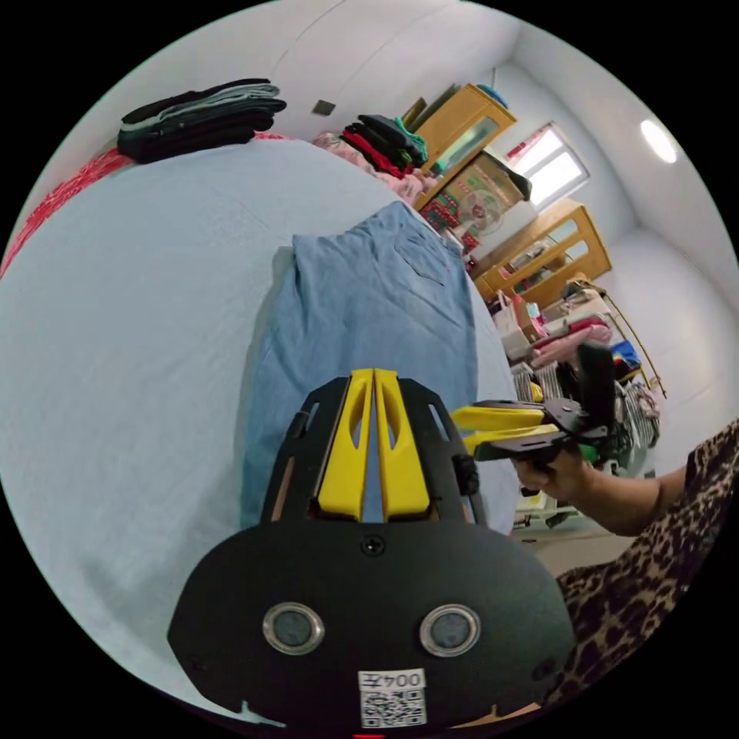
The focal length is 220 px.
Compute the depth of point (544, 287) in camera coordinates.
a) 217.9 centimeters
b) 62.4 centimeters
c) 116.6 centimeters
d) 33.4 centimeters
a) 217.9 centimeters
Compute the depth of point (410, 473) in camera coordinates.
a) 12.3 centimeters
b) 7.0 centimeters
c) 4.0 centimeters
b) 7.0 centimeters
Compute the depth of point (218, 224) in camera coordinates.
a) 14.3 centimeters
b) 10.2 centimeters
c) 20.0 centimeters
c) 20.0 centimeters
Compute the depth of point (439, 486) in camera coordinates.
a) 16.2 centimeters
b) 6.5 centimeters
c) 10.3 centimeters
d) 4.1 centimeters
b) 6.5 centimeters
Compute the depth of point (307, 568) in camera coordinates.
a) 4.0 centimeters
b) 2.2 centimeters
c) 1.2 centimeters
a) 4.0 centimeters
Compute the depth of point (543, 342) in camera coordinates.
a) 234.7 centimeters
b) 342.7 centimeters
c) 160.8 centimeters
c) 160.8 centimeters
